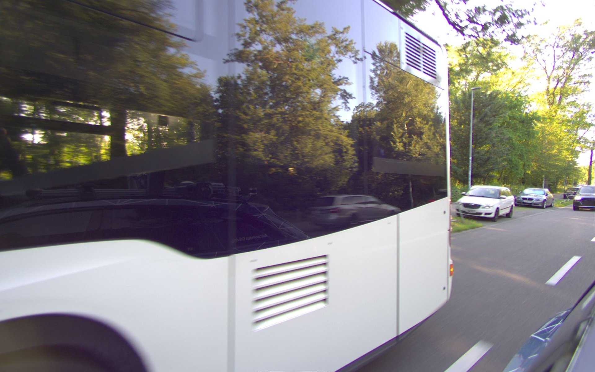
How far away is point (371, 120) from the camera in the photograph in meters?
2.20

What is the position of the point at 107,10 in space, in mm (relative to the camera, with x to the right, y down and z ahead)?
(-655, -584, 1084)

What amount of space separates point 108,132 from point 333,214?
1077 cm

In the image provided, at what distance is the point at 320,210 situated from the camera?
12.3 m

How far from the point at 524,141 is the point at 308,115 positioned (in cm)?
4520

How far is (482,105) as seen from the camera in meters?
25.7

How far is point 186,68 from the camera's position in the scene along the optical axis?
1253 millimetres

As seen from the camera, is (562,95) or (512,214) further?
(562,95)

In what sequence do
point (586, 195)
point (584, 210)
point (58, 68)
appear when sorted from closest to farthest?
point (58, 68) < point (584, 210) < point (586, 195)

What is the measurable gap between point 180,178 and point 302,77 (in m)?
0.84

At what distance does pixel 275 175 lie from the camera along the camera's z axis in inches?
61.8

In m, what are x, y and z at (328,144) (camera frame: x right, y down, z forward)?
(0.22, -0.23, 1.95)

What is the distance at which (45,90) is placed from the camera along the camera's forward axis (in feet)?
9.32

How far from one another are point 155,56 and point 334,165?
4.04 feet

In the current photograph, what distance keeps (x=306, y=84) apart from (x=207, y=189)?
2.65ft

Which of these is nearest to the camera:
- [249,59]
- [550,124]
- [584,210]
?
[249,59]

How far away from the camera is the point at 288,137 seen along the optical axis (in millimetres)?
1635

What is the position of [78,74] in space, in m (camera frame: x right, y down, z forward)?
(-1.66, -0.80, 2.37)

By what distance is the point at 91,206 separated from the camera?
3.54ft

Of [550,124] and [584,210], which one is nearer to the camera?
[584,210]

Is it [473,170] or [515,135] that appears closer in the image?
[473,170]

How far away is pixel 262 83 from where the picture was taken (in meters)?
1.50

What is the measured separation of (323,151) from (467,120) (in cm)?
2923
